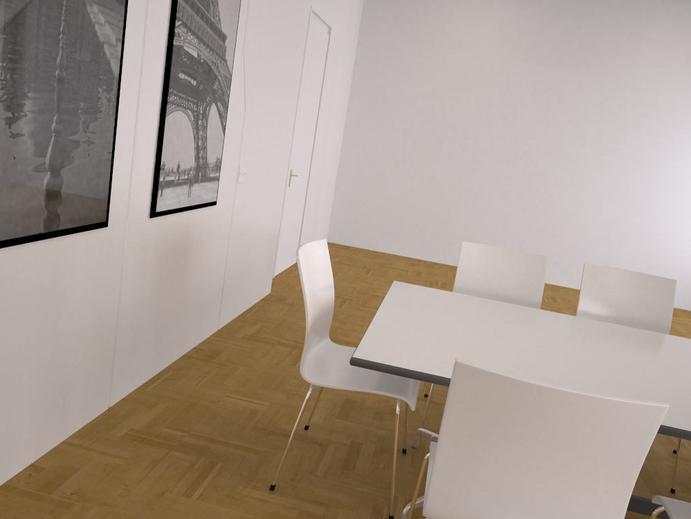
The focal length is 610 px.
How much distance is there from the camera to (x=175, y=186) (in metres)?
3.02

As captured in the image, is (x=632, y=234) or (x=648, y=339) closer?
(x=648, y=339)

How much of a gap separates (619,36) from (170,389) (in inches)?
256

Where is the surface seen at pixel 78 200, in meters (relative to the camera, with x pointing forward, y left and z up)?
(2.26, 0.99, 0.22)

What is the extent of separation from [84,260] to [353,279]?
13.0 feet

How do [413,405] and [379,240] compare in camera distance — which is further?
[379,240]

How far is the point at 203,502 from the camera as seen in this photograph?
227 centimetres

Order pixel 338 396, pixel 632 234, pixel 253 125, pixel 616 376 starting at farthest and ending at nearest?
pixel 632 234 → pixel 253 125 → pixel 338 396 → pixel 616 376

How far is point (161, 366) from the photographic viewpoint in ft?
10.9

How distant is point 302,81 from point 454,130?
2721mm

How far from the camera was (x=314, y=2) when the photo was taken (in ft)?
17.7

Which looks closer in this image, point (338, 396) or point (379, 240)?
point (338, 396)

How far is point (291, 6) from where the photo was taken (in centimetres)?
430

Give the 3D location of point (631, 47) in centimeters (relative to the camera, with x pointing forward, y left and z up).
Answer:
(701, -331, 245)

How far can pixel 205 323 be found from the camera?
3.83 m

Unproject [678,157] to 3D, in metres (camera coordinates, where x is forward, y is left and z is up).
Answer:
(7.12, -3.89, 1.20)

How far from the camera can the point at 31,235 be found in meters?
2.05

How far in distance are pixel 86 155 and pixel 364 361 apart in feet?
4.22

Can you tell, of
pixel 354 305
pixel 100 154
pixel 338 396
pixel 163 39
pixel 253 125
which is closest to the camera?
pixel 100 154

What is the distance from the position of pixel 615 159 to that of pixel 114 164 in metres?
6.37

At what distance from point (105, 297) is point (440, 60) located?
5897 millimetres

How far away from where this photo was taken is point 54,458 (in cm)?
239

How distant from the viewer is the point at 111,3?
2218mm
